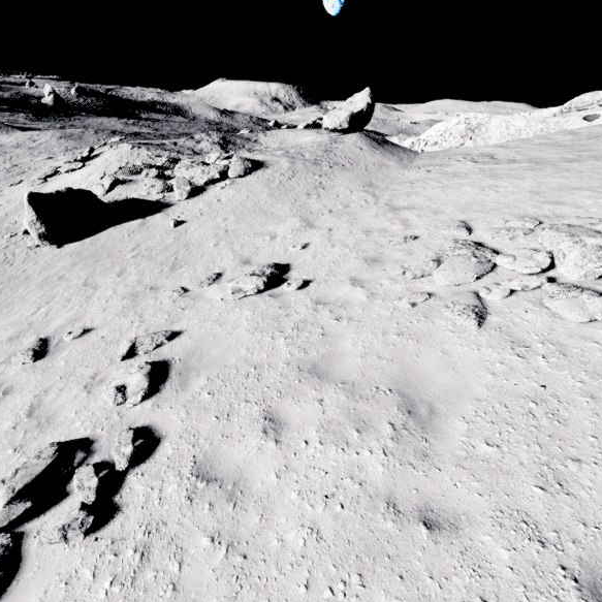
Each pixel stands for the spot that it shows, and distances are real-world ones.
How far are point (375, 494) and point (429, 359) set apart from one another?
226 centimetres

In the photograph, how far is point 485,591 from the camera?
2.85 m

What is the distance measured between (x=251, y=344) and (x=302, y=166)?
14.3m

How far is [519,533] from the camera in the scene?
3109 millimetres

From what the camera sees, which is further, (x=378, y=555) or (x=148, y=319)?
(x=148, y=319)

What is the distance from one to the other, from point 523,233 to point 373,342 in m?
4.95

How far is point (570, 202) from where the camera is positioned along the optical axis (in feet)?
28.3

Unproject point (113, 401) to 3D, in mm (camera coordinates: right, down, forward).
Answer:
(-3357, 1790, 6002)

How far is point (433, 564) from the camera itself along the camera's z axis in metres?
3.10

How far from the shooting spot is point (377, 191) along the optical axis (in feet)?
47.0

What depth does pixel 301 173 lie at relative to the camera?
17.5m

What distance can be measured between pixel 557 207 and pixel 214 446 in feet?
33.0

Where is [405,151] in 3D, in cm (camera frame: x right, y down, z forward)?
(669, -958, 2091)

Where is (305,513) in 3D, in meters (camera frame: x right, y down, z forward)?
(0.05, 2.42, 3.78)

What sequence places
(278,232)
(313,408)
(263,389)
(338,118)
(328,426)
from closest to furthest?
(328,426), (313,408), (263,389), (278,232), (338,118)

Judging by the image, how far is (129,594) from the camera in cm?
354

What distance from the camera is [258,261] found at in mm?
10302

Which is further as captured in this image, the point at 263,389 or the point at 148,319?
the point at 148,319

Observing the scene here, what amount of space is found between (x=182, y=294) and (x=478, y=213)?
894 cm

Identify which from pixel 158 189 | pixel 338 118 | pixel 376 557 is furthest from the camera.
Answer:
pixel 338 118

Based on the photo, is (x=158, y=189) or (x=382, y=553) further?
(x=158, y=189)

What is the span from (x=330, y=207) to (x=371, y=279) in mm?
6492

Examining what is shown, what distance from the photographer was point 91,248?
46.8 ft
